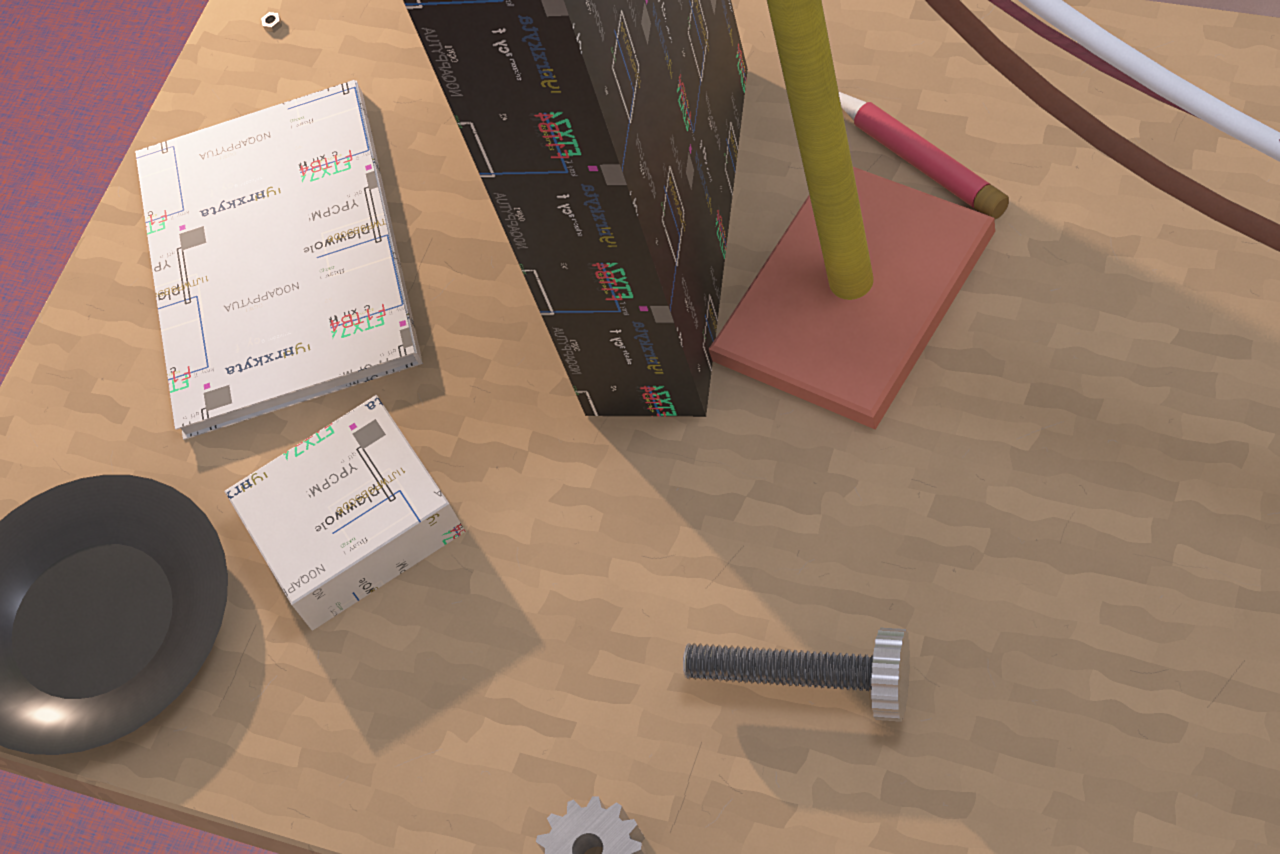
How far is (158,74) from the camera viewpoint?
7.303 ft

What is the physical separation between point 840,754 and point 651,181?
9.94 inches

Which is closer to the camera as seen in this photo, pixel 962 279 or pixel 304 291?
pixel 962 279

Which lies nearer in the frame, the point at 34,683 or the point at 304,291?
the point at 34,683

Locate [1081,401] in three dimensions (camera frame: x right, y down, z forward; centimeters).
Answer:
(19.8, -1.1, 95.4)

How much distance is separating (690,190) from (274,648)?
0.282 meters

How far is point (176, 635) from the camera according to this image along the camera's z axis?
3.205 feet

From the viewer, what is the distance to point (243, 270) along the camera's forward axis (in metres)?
1.072

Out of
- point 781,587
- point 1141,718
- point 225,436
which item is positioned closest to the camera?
point 1141,718

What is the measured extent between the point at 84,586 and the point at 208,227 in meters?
0.202

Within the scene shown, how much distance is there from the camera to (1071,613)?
90.4 cm

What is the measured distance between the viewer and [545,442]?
0.999 metres

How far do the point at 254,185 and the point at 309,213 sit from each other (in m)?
0.039

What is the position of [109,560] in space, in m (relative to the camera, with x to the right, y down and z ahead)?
(-0.252, 0.064, 1.010)

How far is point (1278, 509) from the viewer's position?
2.983 feet

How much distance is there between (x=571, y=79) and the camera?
77.9 centimetres

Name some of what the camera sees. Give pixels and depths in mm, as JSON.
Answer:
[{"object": "box", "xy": [344, 512], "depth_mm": 967}, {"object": "book", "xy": [274, 260], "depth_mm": 1072}]

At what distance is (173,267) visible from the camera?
1.082m
